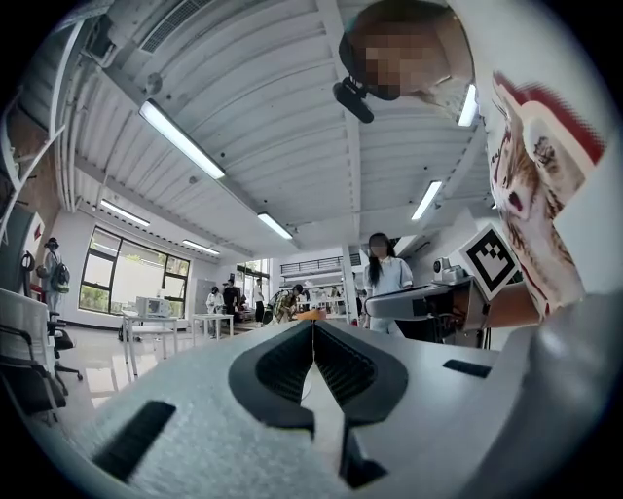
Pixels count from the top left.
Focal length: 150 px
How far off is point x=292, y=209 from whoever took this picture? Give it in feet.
10.2
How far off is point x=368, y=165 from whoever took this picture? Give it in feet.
6.9
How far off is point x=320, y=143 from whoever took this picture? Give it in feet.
5.7
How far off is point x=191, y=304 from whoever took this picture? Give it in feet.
13.4
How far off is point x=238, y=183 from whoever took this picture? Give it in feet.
7.3
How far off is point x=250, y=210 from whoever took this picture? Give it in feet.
8.5
